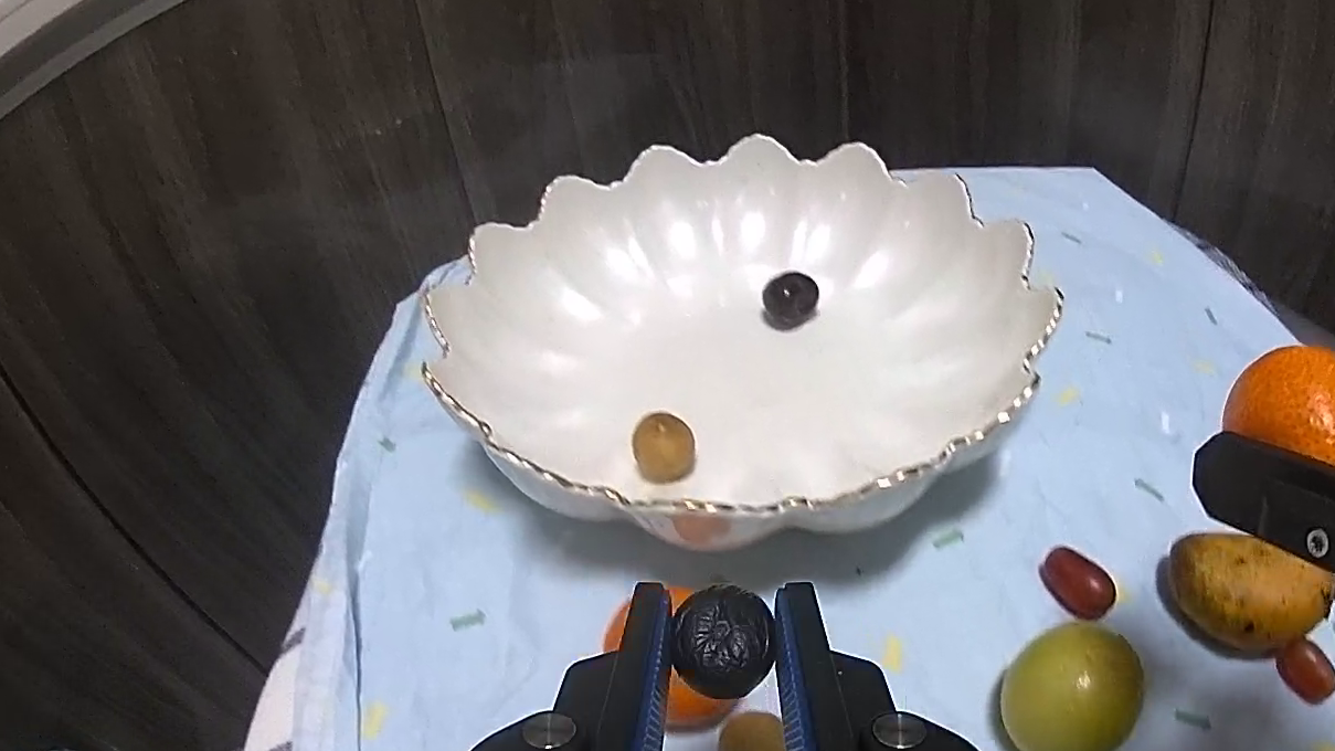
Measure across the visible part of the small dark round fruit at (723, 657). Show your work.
Physical span ~ 2.2 cm
Edges: (722, 700), (726, 585)
Span in the image = sqrt((726 - 722)**2 + (700 - 585)**2) = 115 px
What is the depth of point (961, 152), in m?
0.62
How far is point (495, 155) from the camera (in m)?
0.48
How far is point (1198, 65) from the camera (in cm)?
37.6
